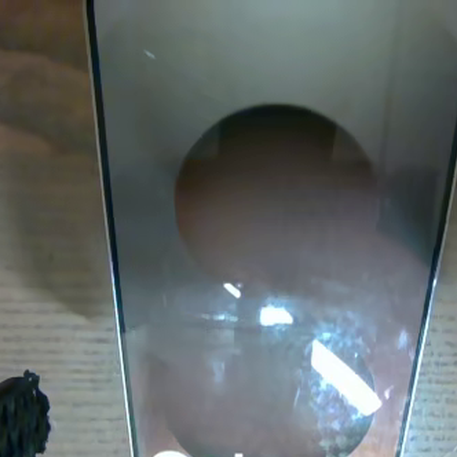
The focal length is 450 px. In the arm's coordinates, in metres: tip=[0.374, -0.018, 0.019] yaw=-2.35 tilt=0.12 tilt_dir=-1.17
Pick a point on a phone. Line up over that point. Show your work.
Phone: pixel (281, 248)
Where the gripper would land: (263, 354)
Offset right in the image ~ 0.004 m
Offset up in the image ~ 0.029 m
Image right, in the arm's axes = (cos(yaw), sin(yaw)) = (cos(-2.35), sin(-2.35)) = (-0.703, -0.711)
Image up, in the arm's axes = (-sin(yaw), cos(yaw)) = (0.711, -0.703)
Move = offset right * image right + offset up * image up = 0.004 * (-0.703, -0.711) + 0.029 * (0.711, -0.703) = (0.018, -0.023) m
Target = tip + move = (0.374, -0.018) + (0.018, -0.023) = (0.392, -0.041) m
Length of the move = sqrt(0.018**2 + (-0.023)**2) = 0.029 m
Already lined up (within 0.02 m)? 0.029 >= 0.02, so no
